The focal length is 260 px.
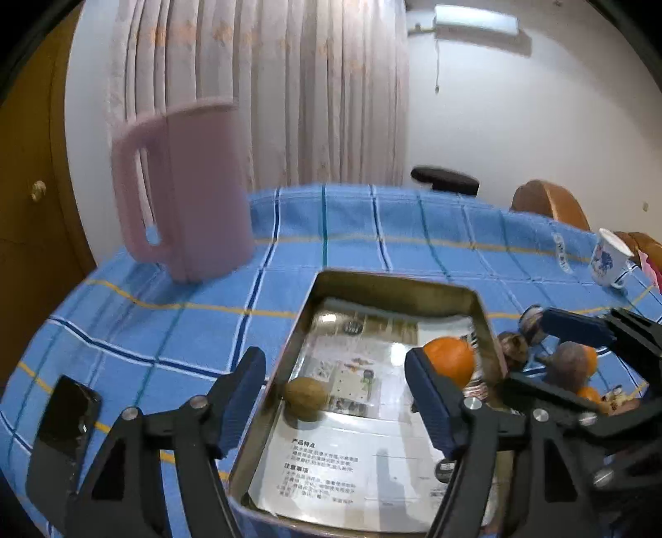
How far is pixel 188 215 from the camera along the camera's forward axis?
0.244 meters

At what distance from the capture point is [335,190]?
399 mm

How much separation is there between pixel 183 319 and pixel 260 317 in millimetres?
85

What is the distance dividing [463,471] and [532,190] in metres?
1.936

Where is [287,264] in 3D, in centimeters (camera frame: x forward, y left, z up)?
(32.0, 5.8, 2.7)

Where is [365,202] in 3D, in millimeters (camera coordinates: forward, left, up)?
(385, -51, 131)

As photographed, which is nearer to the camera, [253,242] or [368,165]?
[253,242]

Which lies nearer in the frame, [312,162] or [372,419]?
[372,419]

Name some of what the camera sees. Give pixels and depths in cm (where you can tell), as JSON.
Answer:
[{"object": "orange", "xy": [451, 359], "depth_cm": 15.7}, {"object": "tall pink jug", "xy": [186, 195], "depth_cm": 23.2}, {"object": "white mug", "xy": [608, 259]}, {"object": "black phone", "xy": [62, 431]}, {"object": "brown kiwi", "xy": [305, 398], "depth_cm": 14.9}, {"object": "metal tray", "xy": [397, 286], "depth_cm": 22.6}]

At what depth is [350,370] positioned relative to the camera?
7.62 inches

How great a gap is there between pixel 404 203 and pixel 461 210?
0.103 meters

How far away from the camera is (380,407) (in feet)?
0.546

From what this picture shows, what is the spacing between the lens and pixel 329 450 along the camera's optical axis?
13.9 cm

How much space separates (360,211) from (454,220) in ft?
0.517

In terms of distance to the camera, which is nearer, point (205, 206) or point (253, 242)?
point (205, 206)

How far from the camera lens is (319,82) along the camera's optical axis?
101.8 cm

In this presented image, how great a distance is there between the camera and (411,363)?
106 millimetres

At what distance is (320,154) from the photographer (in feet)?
4.168
